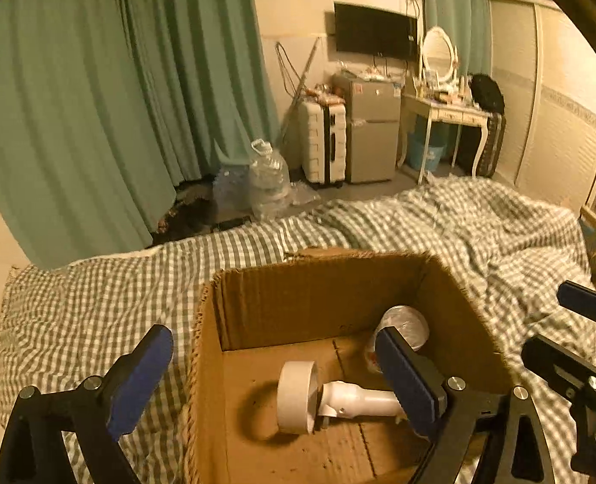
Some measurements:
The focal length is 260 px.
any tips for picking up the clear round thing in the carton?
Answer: Grip gently by the sides, don't squeeze.
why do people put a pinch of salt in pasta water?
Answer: To season the pasta as it cooks.
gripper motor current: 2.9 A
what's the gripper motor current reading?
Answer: 2.9 A
Of the dressing table at <447, 112> and the open cardboard box at <318, 300>, which sits deeper in the scene?
Answer: dressing table
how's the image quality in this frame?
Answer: It's a bit soft and grainy, but the main objects are still easy to make out.
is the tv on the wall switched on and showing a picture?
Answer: No, the TV screen is dark.
From the camera, how far is point <230, 142>, in m?
Answer: 1.88
